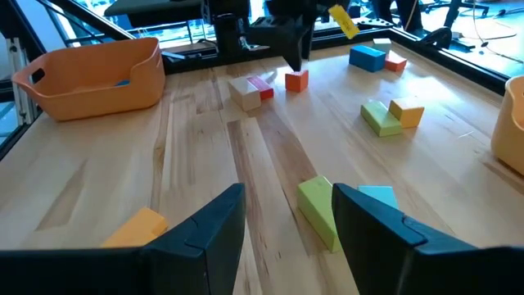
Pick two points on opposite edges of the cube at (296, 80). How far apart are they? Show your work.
Actual span ≈ 3.8 cm
Opposite edges: (284, 81), (307, 80)
Span in pixels = sqrt((307 - 284)^2 + (81 - 80)^2) = 23 px
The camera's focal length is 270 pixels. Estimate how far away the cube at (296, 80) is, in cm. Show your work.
Depth = focal length * actual span / span in pixels = 270 * 3.8 / 23 = 44.6 cm
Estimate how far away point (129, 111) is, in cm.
44.0
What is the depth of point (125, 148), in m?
0.36
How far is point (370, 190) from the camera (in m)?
0.24
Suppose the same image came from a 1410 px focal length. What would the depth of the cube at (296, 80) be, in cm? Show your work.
Depth = focal length * actual span / span in pixels = 1410 * 3.8 / 23 = 233.0 cm
